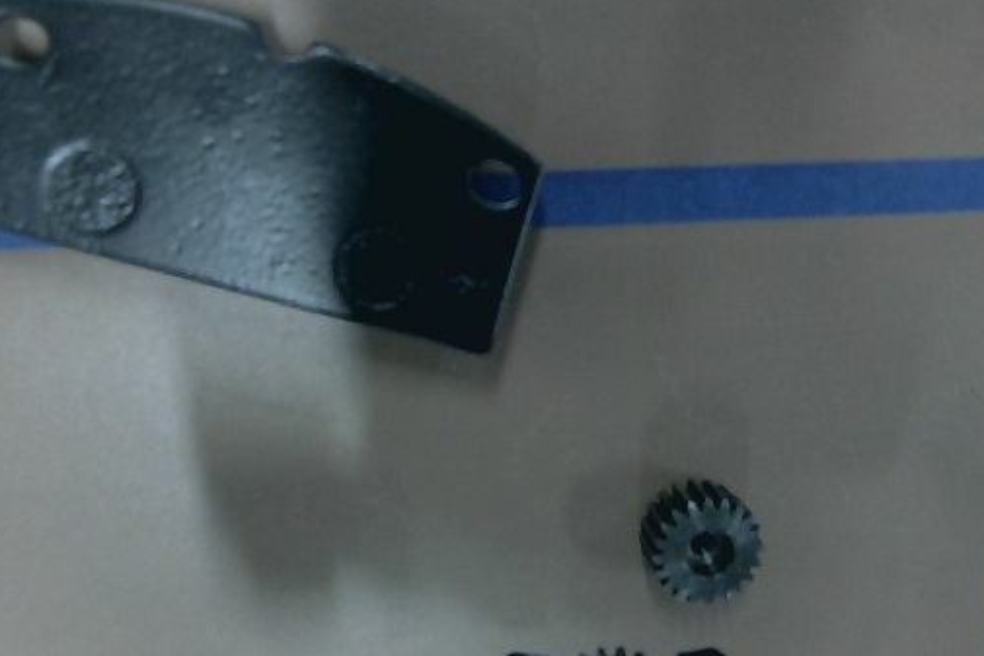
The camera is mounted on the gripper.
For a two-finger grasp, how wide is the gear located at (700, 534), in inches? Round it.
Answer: 1 inch
